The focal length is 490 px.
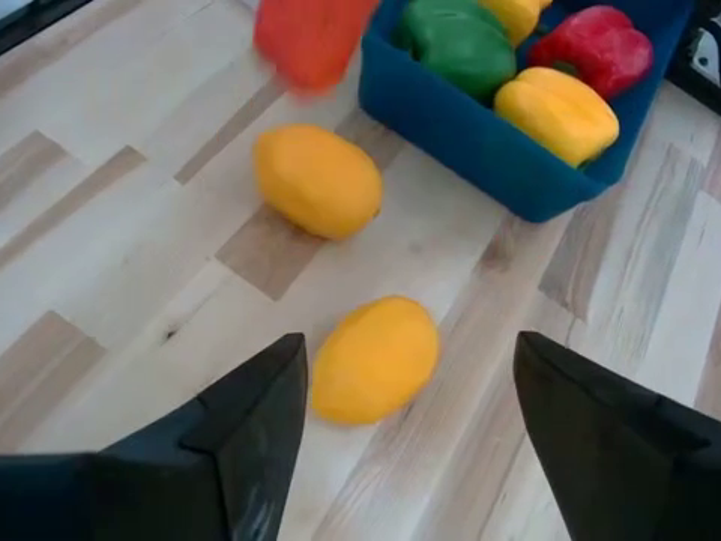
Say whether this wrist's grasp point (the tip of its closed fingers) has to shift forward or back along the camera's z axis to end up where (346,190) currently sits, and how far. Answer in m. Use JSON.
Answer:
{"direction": "forward", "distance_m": 0.159}

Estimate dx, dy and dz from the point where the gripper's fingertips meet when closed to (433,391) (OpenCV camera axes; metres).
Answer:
(0.031, 0.052, 0.176)

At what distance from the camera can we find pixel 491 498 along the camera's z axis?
10.52 inches

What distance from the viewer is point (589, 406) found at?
7.5 centimetres

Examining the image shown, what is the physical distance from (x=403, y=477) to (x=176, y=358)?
13.7 cm

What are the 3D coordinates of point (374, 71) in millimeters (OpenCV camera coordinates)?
(9, -129, 316)

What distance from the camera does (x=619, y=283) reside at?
1.146 feet

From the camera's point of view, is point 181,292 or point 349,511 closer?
point 349,511

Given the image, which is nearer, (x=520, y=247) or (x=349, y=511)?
(x=349, y=511)

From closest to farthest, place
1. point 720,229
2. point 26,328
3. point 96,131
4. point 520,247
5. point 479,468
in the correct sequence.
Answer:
point 26,328 < point 479,468 < point 96,131 < point 520,247 < point 720,229

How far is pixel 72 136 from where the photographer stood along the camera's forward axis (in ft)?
0.973

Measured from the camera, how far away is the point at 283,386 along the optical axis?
0.274ft

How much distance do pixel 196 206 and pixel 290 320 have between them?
0.091 m

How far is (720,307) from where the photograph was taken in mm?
363

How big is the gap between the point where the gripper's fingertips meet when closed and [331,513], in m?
0.175

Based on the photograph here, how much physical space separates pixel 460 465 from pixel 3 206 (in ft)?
0.957

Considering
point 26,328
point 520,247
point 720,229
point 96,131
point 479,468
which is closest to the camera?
point 26,328

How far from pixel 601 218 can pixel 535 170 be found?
0.102 metres

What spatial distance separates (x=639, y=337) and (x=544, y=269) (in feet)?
0.264

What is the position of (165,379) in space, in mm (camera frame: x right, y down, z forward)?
(-101, 57, 253)

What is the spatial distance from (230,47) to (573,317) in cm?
30.9

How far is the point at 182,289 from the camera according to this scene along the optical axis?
27.5cm

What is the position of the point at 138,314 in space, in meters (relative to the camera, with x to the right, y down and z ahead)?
(-0.120, 0.024, 0.263)

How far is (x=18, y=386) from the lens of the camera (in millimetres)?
237

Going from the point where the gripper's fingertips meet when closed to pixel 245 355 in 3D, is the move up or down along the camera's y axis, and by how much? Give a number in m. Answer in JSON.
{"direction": "down", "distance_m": 0.027}

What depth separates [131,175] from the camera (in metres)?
0.295

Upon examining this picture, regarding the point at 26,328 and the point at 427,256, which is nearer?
the point at 26,328
